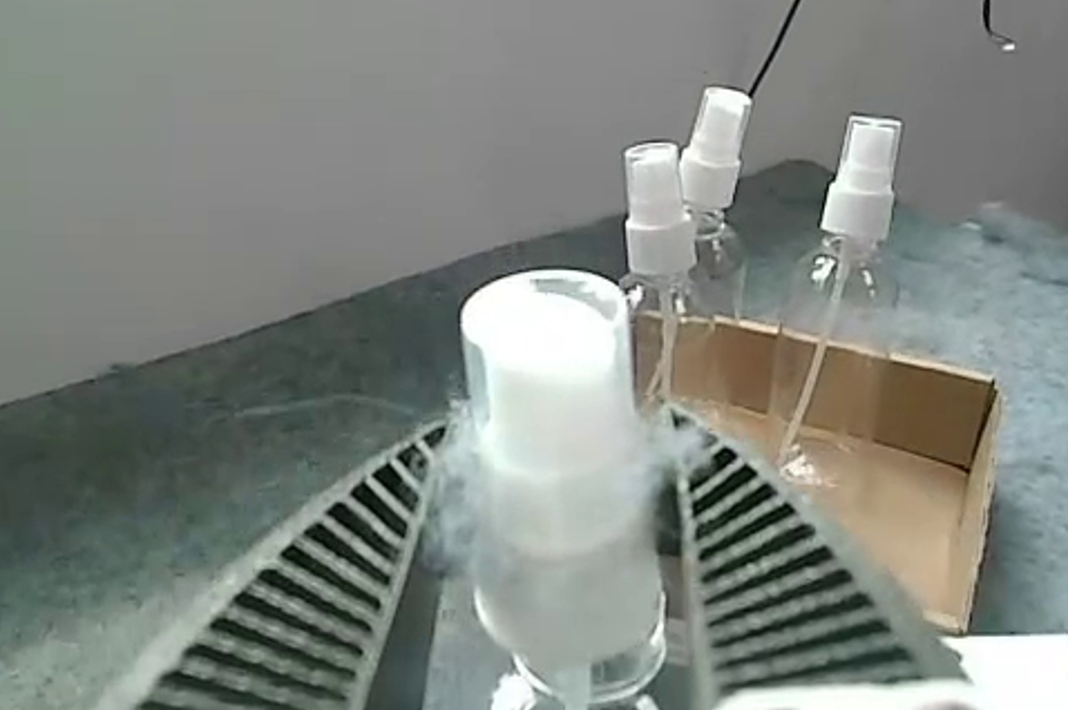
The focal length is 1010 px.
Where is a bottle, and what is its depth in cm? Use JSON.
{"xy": [834, 333], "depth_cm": 37.1}
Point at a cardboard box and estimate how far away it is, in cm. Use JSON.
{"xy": [910, 494], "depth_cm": 39.6}
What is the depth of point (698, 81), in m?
0.665
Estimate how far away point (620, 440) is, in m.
0.112
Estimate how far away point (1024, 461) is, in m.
0.421
